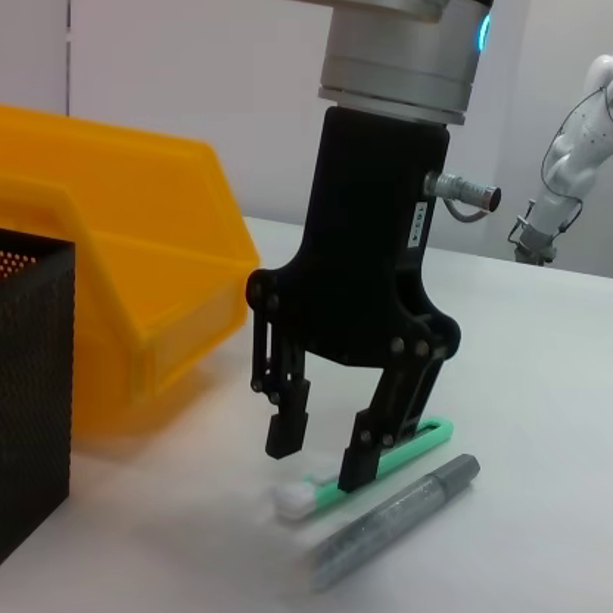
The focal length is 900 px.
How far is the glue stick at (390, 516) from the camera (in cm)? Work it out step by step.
Real size ≈ 1.6 cm
Opposite edges: (382, 504), (404, 537)
Size in pixels = sqrt((404 - 382)^2 + (537 - 504)^2) = 40 px
Distance from the camera = focal length * real size / size in pixels = 900 * 1.6 / 40 = 36.0 cm
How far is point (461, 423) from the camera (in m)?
0.48
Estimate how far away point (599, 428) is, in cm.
49.3
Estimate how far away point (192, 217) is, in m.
0.49
